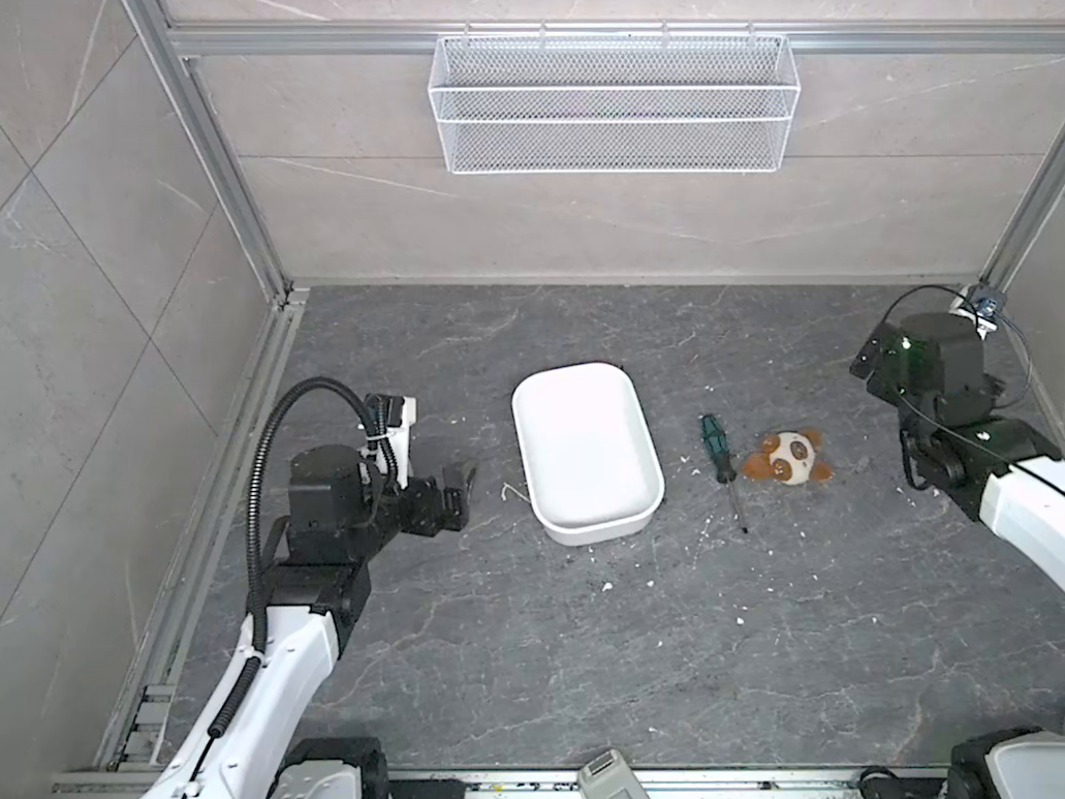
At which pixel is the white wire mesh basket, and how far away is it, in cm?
(494, 111), 90.0 cm
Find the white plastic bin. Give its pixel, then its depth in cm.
(593, 466), 101.3 cm
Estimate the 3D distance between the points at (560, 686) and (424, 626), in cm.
17.4
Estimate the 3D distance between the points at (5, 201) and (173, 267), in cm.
28.4
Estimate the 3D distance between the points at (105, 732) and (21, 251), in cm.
54.1
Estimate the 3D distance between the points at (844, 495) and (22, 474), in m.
0.915
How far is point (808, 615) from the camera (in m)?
0.889
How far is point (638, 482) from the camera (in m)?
0.994
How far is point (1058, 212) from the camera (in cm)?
112.4
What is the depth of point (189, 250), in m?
1.030
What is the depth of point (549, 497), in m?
0.990
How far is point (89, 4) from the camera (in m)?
0.827
